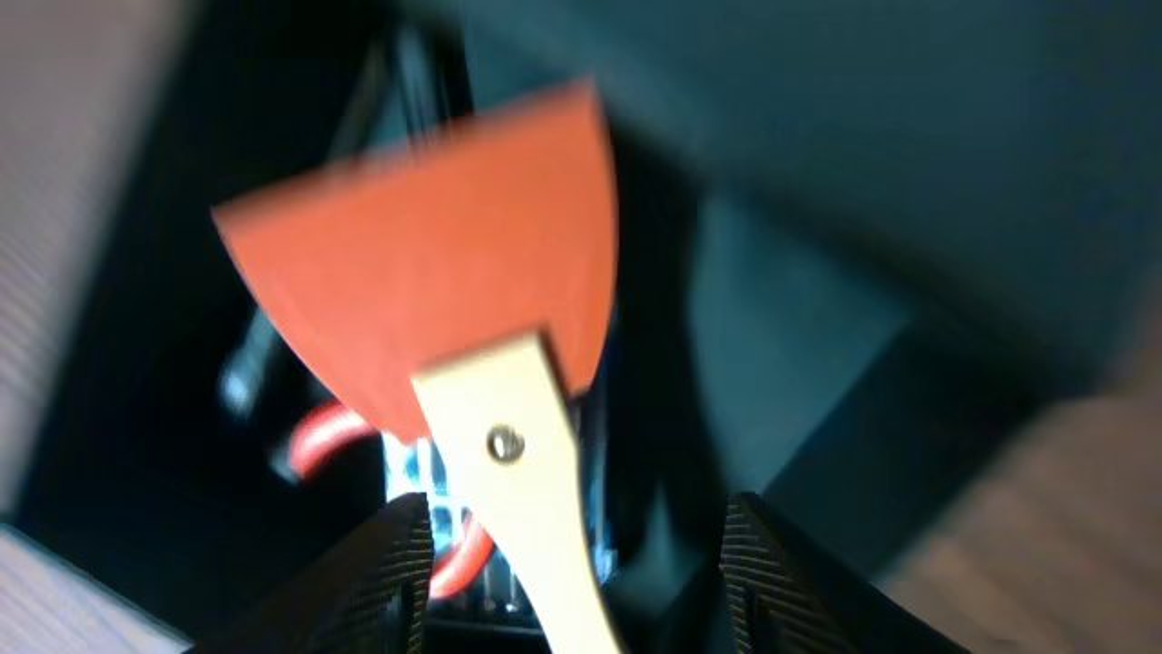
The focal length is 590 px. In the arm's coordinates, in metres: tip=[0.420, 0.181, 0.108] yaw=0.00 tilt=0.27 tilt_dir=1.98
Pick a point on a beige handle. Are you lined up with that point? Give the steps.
Beige handle: at (491, 391)
Going straight down, the gripper lands at: (613, 365)
Offset right in the image ≈ -0.028 m
Offset up in the image ≈ 0.008 m, after correcting for the viewing angle (in raw pixels, the point is below the landing spot)
Image right, in the arm's axes = (cos(yaw), sin(yaw)) = (cos(0.00), sin(0.00)) = (1.000, 0.000)
Image up, in the arm's axes = (-sin(yaw), cos(yaw)) = (0.000, 1.000)
Move = offset right × image right + offset up × image up = -0.028 × (1.000, 0.000) + 0.008 × (0.000, 1.000) = (-0.028, 0.008) m
Goal = tip + move = (0.420, 0.181) + (-0.028, 0.008) = (0.392, 0.189) m
Distance to move = √((-0.028)² + 0.008²) = 0.029 m
Lined up (within 0.02 m)? 0.029 ≥ 0.02, so no
